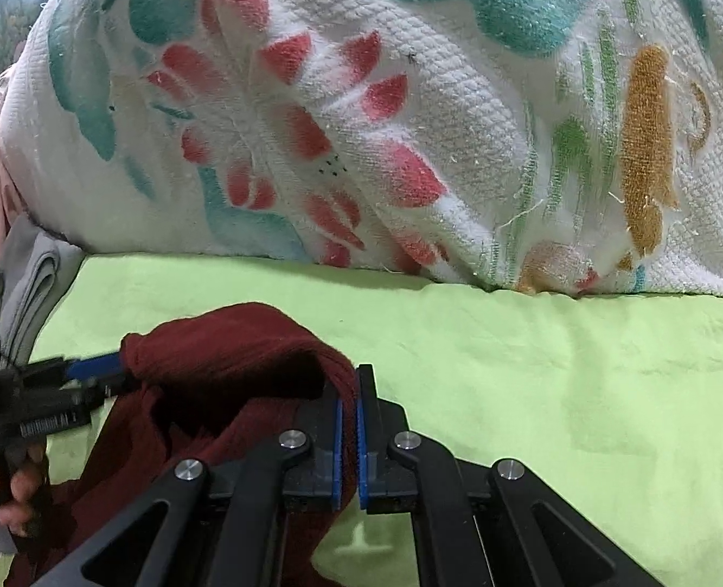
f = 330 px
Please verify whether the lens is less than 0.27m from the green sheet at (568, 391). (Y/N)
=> Y.
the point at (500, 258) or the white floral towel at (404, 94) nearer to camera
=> white floral towel at (404, 94)
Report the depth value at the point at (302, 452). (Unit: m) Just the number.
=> 0.075
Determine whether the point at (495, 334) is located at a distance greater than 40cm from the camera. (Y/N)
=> N.
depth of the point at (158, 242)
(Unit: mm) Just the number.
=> 294
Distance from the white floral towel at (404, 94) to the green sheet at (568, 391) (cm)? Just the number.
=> 17.7
